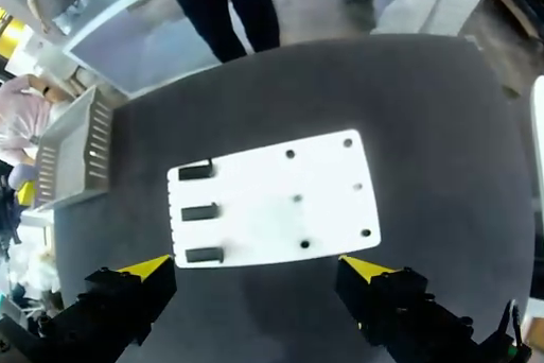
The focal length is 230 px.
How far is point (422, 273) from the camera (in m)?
0.23
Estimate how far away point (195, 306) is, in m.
0.30
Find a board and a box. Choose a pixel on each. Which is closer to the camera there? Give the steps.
Board: at (279, 200), depth ≈ 29.4 cm
Box: at (76, 152), depth ≈ 44.1 cm
Comparison: 29.4 < 44.1
Closer: board
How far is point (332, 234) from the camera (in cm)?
27.0
